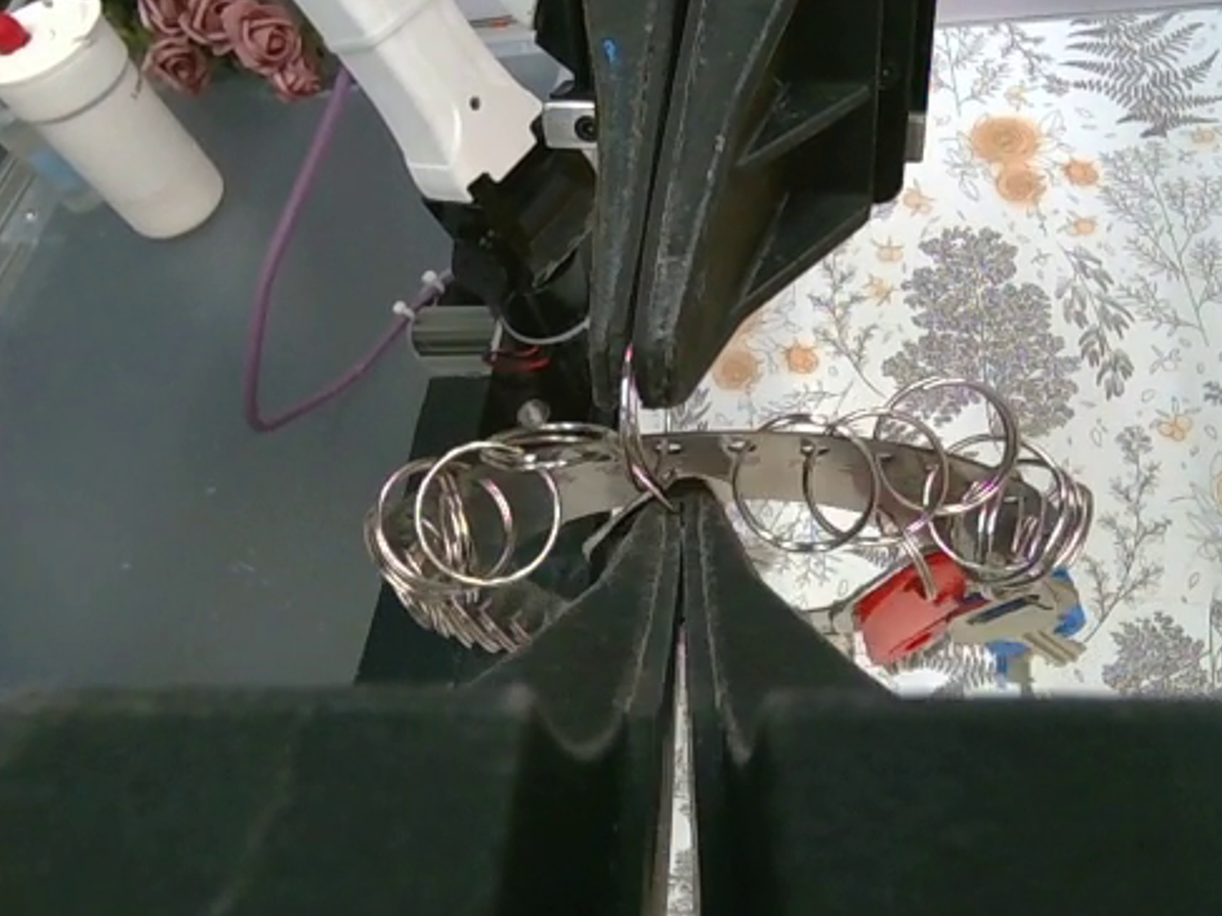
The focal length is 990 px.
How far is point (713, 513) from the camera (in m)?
0.135
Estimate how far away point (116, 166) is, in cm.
68.5
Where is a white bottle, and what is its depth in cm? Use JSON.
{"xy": [53, 56], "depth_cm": 62.2}
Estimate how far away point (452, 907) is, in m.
0.030
